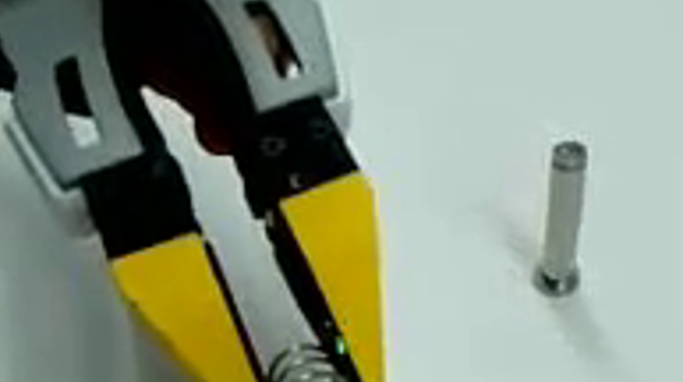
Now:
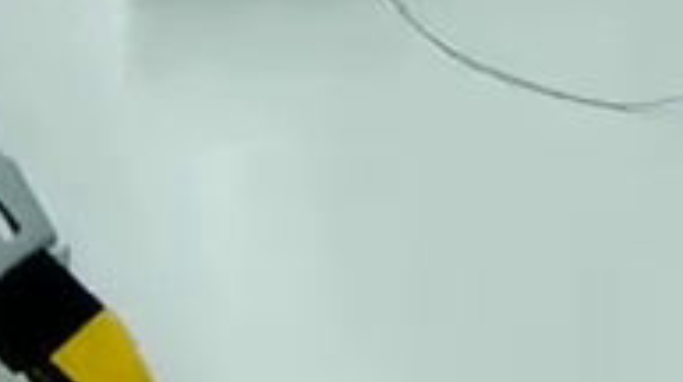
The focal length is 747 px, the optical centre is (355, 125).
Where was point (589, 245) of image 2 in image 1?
[662, 25]
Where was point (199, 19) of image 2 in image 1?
out of view
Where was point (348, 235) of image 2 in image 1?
[479, 36]
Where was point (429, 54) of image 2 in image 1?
out of view
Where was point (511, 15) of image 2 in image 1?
out of view
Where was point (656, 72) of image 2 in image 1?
out of view
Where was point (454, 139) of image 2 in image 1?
out of view
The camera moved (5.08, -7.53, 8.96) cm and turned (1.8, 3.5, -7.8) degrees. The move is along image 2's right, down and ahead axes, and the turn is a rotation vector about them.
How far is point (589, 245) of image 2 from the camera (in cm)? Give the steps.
In image 1: (662, 25)
Lens distortion: too large to triangulate
Depth ≈ 31.7 cm
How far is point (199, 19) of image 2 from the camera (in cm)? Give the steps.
In image 1: out of view, so can't triangulate
Depth ≈ 49.6 cm
